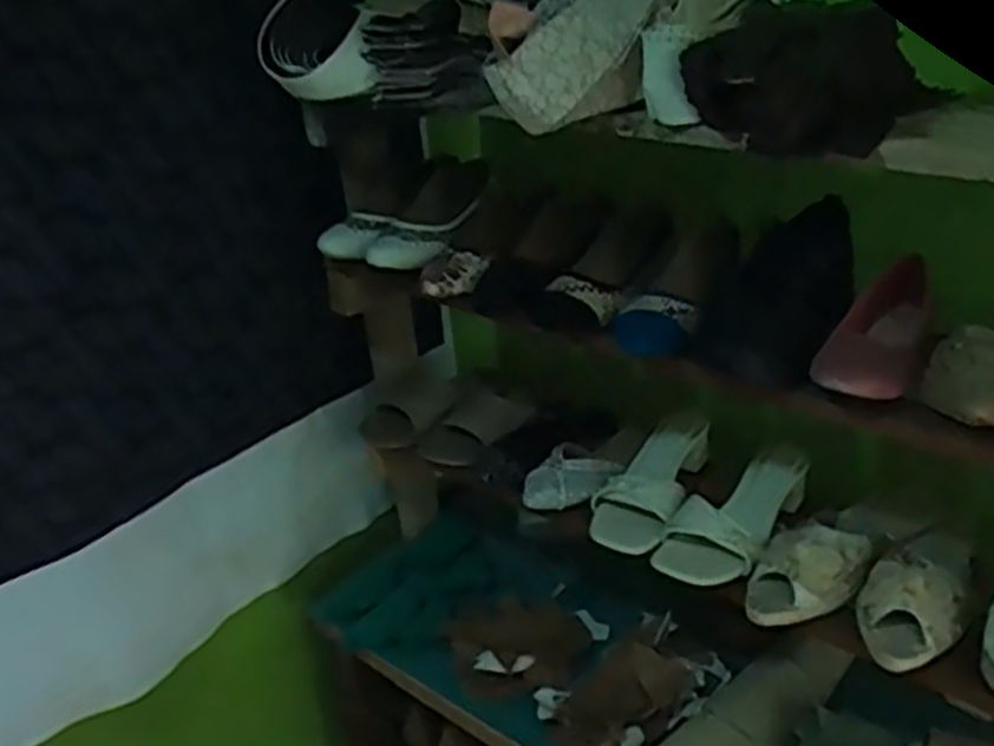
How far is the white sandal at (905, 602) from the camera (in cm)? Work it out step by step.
Opposite edges: (913, 539), (913, 668)
Actual span parallel to the image plane ≈ 12.5 cm
Span in pixels = 668 - 539 = 129 px
Focal length ≈ 930 px
Distance = focal length · actual span / span in pixels = 930 · 12.5 / 129 = 90.1 cm
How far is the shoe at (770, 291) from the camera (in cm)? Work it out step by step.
Opposite edges: (840, 196), (735, 379)
Actual span parallel to the image plane ≈ 19.6 cm
Span in pixels = √((840 - 735)² + (379 - 196)²) = 211 px
Distance = focal length · actual span / span in pixels = 930 · 19.6 / 211 = 86.4 cm
